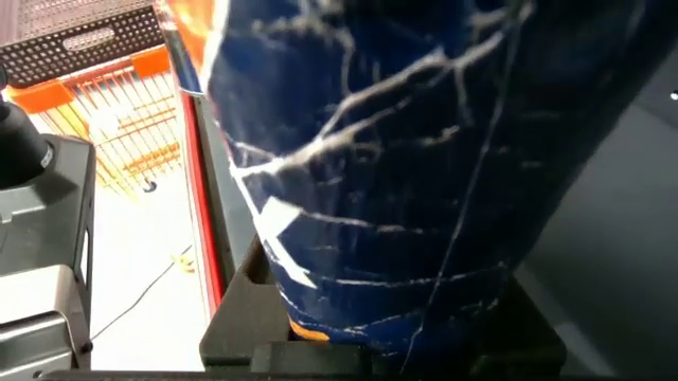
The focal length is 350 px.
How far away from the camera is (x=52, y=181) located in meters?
0.385

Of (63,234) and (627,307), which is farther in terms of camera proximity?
(63,234)

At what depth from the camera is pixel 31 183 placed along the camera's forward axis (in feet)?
1.222

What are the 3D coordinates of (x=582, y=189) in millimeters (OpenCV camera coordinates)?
(156, 0, 219)

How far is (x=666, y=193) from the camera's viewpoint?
20.9 cm

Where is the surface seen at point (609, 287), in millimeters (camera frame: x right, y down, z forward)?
(143, 51, 180)

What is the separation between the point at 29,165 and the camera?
0.371 metres

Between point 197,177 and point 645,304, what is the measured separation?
0.866 feet

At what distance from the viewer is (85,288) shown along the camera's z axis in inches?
13.97

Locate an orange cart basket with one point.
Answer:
(95,95)

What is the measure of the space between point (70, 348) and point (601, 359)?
41.0 cm

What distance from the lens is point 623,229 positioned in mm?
202

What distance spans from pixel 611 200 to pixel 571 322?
90mm

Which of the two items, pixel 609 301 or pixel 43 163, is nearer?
pixel 609 301

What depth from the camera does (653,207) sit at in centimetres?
20.8

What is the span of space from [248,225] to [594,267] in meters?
0.198

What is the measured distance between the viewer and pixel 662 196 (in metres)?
0.208

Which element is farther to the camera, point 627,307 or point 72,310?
point 72,310
